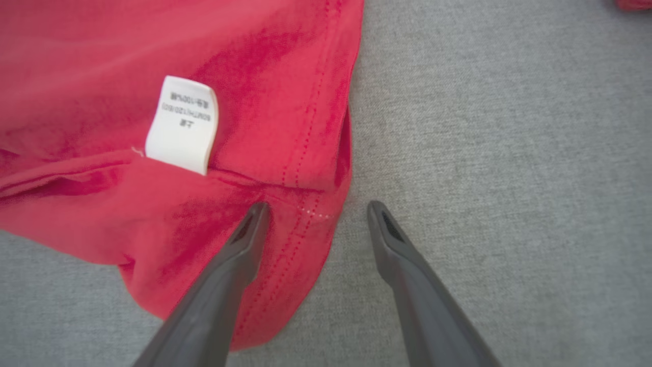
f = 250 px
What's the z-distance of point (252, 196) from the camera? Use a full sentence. Point (252, 196) appears at a camera distance of 10.2 cm.
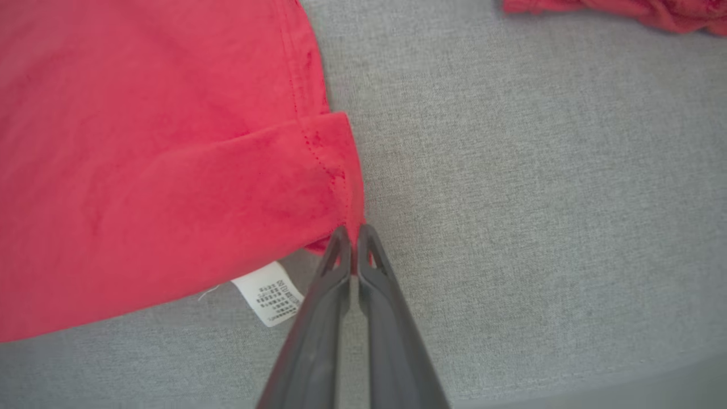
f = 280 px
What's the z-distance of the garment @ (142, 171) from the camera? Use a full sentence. The garment @ (142, 171) appears at a camera distance of 15.6 cm.
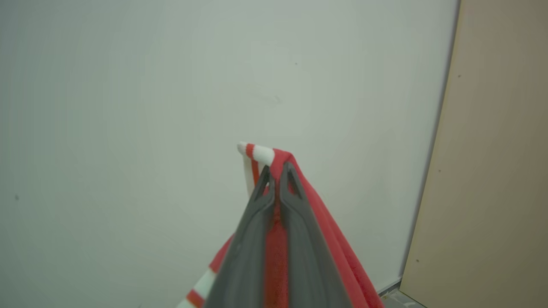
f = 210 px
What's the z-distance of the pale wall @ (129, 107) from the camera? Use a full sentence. The pale wall @ (129, 107) appears at a camera distance of 36.7 cm.
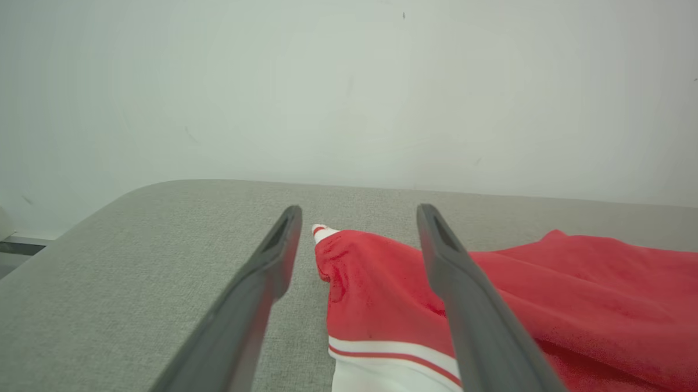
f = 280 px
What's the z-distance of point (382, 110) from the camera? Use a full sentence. Point (382, 110) appears at a camera distance of 53.3 cm.
